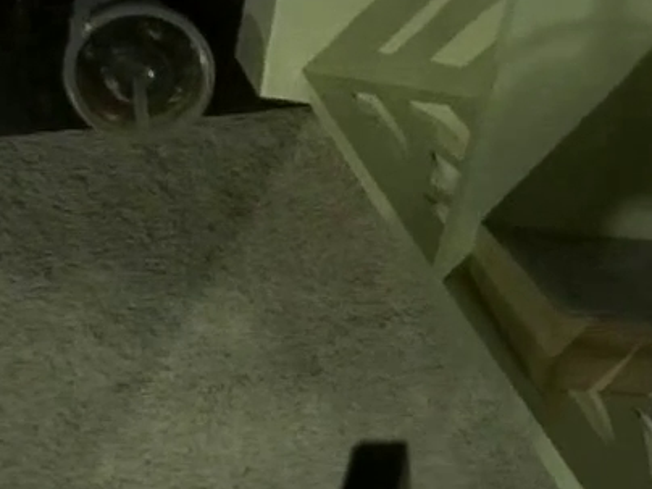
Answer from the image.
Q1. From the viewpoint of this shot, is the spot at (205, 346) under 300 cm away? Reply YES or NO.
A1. YES.

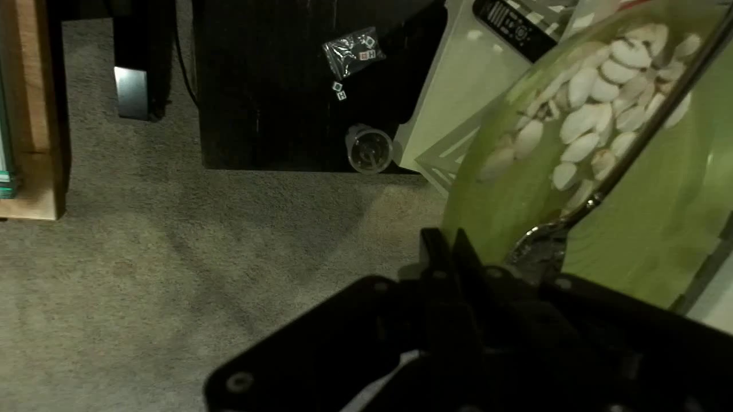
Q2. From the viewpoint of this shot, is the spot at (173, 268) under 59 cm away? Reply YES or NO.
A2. NO.

